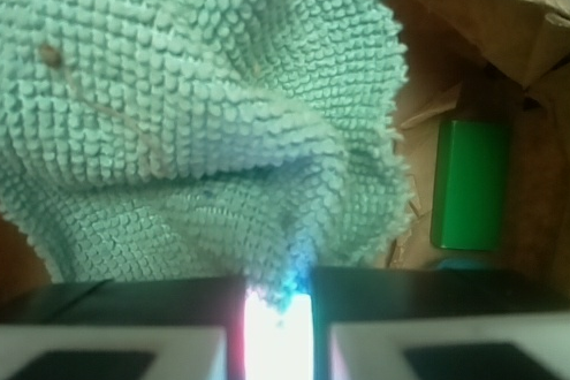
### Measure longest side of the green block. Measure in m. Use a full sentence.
In real life, the green block is about 0.064 m long.

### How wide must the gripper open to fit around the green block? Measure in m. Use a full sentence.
A gripper closing on the green block needs an opening of about 0.034 m.

